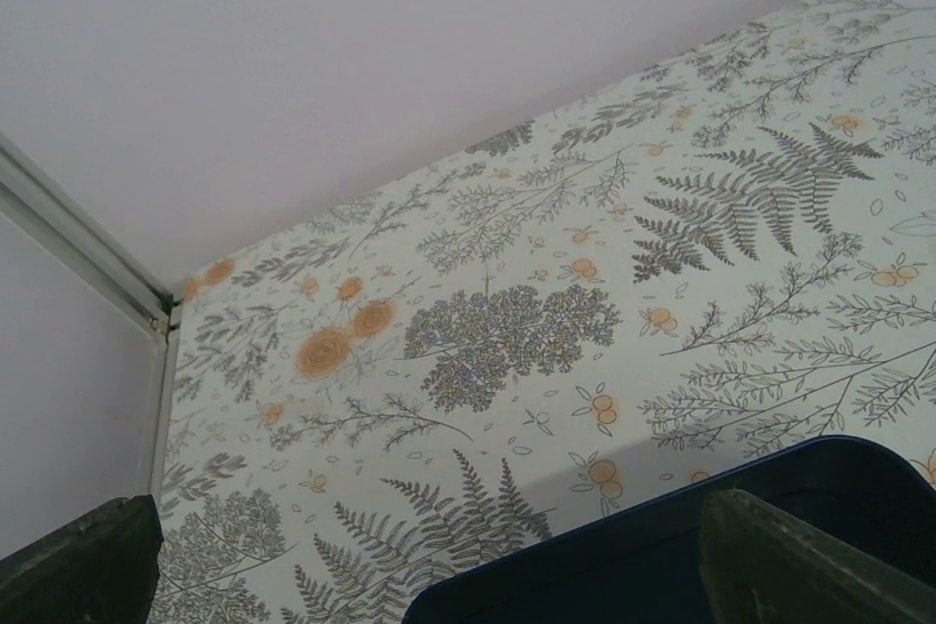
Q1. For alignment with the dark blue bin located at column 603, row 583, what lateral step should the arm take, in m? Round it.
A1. 0.08 metres to the right, more or less.

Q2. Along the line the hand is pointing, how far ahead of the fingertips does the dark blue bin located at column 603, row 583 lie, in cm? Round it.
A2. 10 centimetres along the approach axis.

